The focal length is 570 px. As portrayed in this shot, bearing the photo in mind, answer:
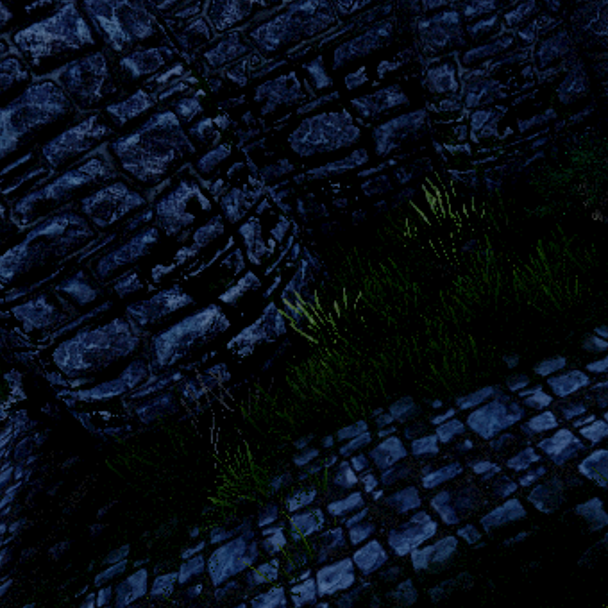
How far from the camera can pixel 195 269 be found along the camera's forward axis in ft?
24.4

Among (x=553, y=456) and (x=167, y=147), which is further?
(x=167, y=147)

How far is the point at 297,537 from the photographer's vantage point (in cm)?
527

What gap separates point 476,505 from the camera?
15.2ft

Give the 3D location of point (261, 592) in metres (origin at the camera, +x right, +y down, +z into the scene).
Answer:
(-0.34, 2.45, 4.96)

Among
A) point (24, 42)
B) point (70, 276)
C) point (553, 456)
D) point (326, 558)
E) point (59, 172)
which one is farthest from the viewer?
point (70, 276)

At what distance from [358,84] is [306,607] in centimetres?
780

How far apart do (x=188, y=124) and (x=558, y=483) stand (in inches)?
226

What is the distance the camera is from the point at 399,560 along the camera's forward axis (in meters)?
4.57

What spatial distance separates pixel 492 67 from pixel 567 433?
214 inches

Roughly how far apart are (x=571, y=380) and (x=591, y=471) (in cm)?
108

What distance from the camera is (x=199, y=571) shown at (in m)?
5.48

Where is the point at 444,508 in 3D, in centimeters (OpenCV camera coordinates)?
(120, 172, 476)

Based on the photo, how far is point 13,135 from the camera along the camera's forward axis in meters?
6.44

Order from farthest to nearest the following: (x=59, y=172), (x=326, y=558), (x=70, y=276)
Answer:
1. (x=70, y=276)
2. (x=59, y=172)
3. (x=326, y=558)

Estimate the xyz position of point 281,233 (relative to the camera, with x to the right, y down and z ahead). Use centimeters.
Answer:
(-29, -104, 842)

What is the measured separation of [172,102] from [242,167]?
4.34ft

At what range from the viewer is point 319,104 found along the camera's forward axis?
9.66 meters

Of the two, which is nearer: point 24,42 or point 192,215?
point 24,42

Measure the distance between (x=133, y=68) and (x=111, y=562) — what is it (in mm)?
5384

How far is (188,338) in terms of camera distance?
7.59 meters

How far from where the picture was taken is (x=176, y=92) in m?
7.12

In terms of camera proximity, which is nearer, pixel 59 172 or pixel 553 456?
pixel 553 456
